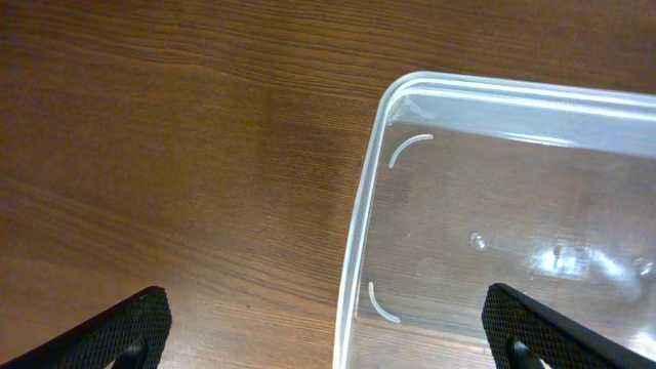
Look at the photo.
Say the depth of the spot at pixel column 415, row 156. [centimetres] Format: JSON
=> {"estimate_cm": 25.0}
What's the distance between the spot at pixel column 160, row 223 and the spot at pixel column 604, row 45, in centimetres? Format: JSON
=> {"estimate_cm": 35.9}
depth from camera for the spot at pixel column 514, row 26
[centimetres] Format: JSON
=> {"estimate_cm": 23.6}
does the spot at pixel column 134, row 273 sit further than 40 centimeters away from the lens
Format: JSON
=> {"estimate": false}
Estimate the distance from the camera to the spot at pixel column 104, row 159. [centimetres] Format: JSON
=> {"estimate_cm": 26.9}
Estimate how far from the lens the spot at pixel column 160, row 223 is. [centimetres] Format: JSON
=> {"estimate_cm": 27.0}
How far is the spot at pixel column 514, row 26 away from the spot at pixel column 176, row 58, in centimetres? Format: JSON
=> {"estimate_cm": 25.2}
